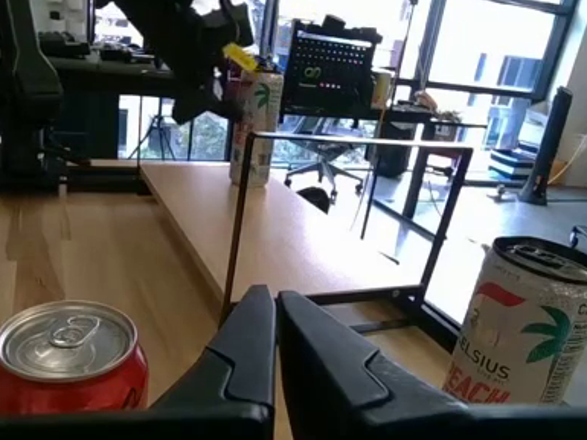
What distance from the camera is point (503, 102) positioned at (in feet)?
15.769

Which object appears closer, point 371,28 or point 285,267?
point 285,267

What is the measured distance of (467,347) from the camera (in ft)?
0.927

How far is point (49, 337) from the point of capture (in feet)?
0.601

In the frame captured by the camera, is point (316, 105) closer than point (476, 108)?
Yes

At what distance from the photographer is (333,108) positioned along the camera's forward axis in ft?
8.327

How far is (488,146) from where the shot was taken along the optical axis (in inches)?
193.81

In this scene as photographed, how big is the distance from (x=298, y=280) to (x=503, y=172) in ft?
15.830

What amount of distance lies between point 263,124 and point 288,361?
0.596 metres

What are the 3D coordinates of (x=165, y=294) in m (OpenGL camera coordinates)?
(-0.125, -0.073, -0.470)

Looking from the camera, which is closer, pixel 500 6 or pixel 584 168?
pixel 500 6

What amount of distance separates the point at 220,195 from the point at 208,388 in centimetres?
58.7

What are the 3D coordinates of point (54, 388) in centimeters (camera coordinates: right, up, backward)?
(-8.3, -5.9, -16.3)

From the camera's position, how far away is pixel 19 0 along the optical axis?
0.600 m

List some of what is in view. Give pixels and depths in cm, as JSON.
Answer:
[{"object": "red can", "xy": [70, 360], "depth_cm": 17.5}, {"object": "white can", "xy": [261, 108], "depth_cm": 65.4}]

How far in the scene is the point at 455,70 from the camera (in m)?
4.441

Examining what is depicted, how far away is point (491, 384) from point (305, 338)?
0.225m

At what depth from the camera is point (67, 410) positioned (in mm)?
163
